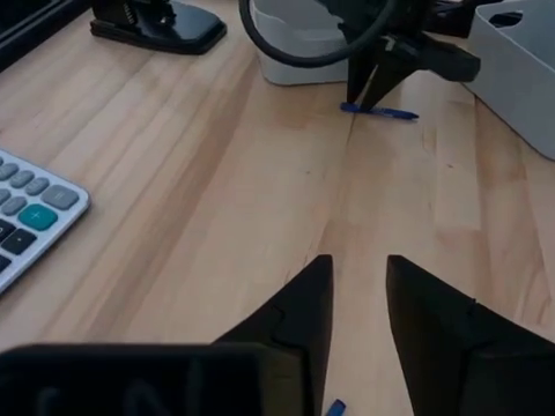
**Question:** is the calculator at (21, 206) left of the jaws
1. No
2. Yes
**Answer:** 2

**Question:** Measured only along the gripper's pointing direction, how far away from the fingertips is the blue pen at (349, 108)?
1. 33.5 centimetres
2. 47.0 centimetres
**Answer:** 1

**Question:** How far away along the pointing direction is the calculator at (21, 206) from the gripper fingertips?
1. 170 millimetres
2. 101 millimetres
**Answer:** 1

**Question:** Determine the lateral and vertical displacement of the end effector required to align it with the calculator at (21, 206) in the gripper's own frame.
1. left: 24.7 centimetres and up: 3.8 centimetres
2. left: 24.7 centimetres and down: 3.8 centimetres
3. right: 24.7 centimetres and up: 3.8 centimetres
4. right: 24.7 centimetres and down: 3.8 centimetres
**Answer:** 2

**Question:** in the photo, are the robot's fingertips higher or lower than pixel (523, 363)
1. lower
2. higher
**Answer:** 2

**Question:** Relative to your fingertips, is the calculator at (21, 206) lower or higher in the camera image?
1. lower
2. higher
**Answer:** 2

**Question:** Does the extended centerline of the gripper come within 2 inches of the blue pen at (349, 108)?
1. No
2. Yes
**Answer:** 2

